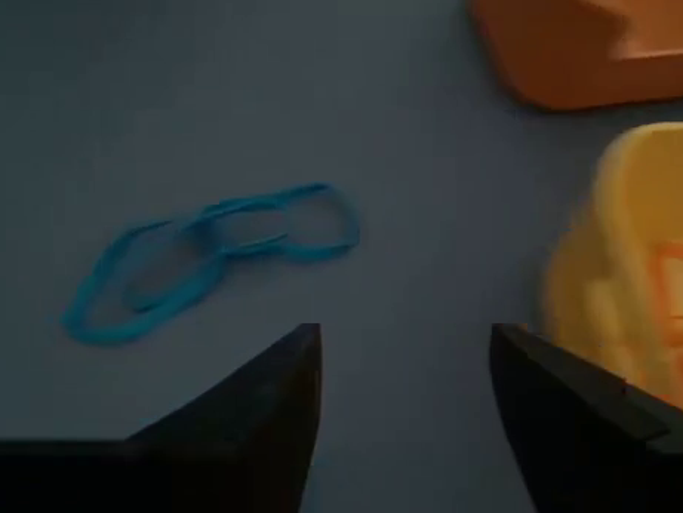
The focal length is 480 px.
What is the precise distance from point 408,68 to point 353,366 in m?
0.17

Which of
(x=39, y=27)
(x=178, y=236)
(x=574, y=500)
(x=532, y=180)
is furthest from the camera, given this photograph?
(x=39, y=27)

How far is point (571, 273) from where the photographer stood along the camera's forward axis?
0.18 meters

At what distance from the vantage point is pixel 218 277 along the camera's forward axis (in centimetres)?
21.1

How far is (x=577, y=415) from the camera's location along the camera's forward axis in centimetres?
6.9

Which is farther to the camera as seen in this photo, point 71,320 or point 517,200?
point 517,200

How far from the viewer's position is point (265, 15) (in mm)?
276

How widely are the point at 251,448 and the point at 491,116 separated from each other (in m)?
0.24

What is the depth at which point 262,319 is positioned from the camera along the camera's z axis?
20.6 centimetres

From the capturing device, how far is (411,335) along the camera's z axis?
20.7 centimetres

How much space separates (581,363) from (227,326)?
0.499 ft

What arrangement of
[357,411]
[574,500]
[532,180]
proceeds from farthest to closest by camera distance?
[532,180]
[357,411]
[574,500]

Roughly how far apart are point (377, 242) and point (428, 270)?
0.03 m

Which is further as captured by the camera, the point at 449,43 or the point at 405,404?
the point at 449,43

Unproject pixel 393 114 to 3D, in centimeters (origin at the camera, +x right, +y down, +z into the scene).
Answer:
(2.8, -7.5, 25.4)

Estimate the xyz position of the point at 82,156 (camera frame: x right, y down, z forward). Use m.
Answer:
(-0.123, -0.047, 0.233)

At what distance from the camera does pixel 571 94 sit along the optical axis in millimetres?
240

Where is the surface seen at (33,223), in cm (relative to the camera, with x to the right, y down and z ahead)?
(-13.6, -1.5, 21.8)

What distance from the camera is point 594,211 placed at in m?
0.15

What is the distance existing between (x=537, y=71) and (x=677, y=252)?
0.369 feet

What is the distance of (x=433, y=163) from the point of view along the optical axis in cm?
24.3

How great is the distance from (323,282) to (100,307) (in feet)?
0.31

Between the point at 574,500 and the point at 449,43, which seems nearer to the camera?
the point at 574,500
